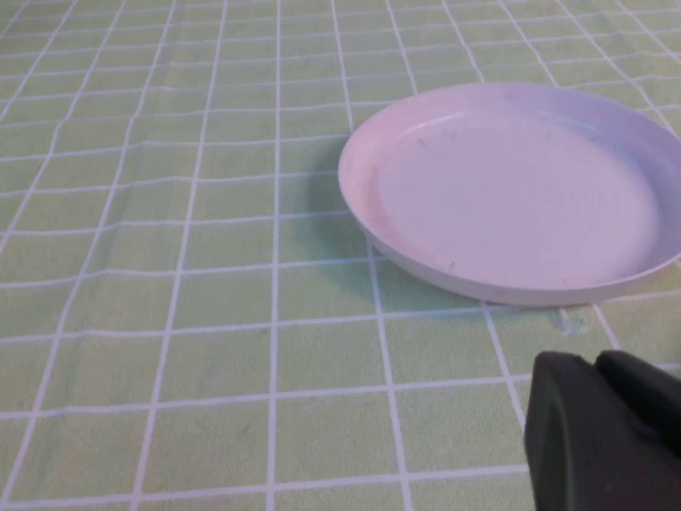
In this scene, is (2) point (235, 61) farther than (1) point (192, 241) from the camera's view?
Yes

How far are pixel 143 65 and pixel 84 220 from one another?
0.196 metres

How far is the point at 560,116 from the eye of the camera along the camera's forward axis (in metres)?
0.392

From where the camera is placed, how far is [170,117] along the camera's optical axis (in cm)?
43.7

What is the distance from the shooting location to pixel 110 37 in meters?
0.547

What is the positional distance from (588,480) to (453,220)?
0.270 metres

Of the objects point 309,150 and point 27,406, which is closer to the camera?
point 27,406

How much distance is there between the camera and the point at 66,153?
1.346 ft

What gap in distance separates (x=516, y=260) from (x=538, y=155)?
0.303ft

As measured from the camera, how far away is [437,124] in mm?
398

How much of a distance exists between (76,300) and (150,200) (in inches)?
3.19

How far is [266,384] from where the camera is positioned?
0.265m

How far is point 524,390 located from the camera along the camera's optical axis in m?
0.256

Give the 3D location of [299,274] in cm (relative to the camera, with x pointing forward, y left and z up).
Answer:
(31.4, 1.8, -0.5)

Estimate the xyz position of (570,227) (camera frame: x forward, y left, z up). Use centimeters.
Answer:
(32.6, -11.8, 1.9)

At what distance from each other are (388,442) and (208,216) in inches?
6.72

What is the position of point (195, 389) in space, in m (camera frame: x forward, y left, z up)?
(0.266, 0.058, -0.052)

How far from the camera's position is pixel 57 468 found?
243 millimetres

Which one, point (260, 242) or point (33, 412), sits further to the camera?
point (260, 242)

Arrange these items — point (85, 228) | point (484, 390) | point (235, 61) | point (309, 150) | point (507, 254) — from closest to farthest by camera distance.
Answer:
1. point (484, 390)
2. point (507, 254)
3. point (85, 228)
4. point (309, 150)
5. point (235, 61)

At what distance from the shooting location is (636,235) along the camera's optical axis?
0.318 meters

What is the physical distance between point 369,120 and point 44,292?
199 millimetres

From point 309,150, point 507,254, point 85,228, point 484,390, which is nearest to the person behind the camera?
point 484,390
